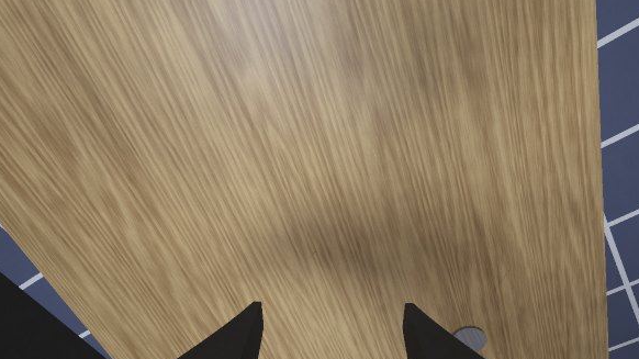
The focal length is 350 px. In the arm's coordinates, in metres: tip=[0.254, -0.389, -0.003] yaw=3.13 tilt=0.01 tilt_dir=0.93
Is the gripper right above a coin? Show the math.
Coin: pixel (471, 337)
Spot straight below the gripper: (333, 228)
Offset right in the picture ≈ 0.072 m
Offset up in the picture ≈ -0.063 m
Picture right, in the arm's axes = (cos(yaw), sin(yaw)) = (cos(3.13), sin(3.13)) = (-1.000, 0.012)
Picture up, in the arm's axes = (-sin(yaw), cos(yaw)) = (-0.012, -1.000)
Move = offset right × picture right + offset up × picture up = 0.072 × (-1.000, 0.012) + (-0.063) × (-0.012, -1.000) = (-0.071, 0.064) m
Goal = tip + move = (0.254, -0.389) + (-0.071, 0.064) = (0.183, -0.325) m
Length of the move = √((-0.071)² + 0.064²) = 0.096 m
Lined up (within 0.02 m)? 0.096 ≥ 0.02, so no
